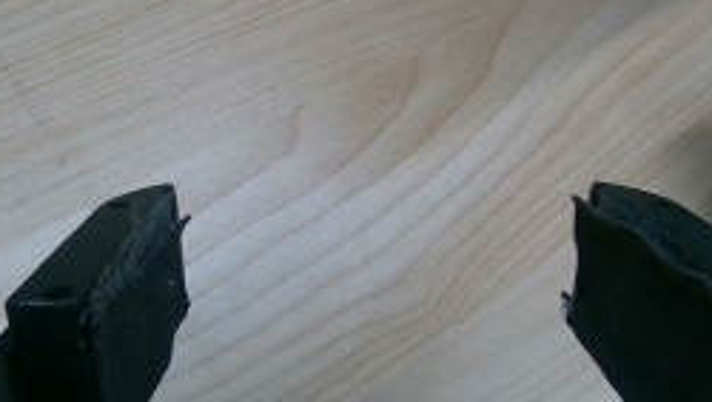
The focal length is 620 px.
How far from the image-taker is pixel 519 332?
0.575ft

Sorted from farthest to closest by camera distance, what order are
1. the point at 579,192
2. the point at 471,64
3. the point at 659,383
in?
the point at 471,64 → the point at 579,192 → the point at 659,383

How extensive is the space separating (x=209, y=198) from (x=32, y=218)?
0.049 metres

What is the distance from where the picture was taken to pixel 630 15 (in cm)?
25.6

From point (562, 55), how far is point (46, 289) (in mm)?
212

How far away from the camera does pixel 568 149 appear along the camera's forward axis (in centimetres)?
21.4

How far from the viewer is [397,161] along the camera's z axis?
200mm

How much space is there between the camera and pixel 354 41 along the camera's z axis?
0.224 meters

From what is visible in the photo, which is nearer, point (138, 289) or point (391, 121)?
point (138, 289)

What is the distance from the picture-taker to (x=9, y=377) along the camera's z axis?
0.066 m

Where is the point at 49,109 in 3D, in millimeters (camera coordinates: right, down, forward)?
(-94, -28, 189)

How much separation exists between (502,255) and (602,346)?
9.2 cm

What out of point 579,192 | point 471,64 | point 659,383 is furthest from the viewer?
point 471,64

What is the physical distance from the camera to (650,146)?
0.724 feet

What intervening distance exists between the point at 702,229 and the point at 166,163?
0.145 m

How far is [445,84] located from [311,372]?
11.3 cm

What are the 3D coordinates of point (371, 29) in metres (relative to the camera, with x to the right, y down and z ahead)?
(0.006, -0.061, 0.228)

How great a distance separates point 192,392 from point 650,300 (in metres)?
0.112

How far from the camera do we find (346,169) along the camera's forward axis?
0.195 meters

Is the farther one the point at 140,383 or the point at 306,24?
the point at 306,24

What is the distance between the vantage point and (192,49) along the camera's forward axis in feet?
0.690

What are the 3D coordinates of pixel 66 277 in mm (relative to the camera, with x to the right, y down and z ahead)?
(-35, 9, 73)
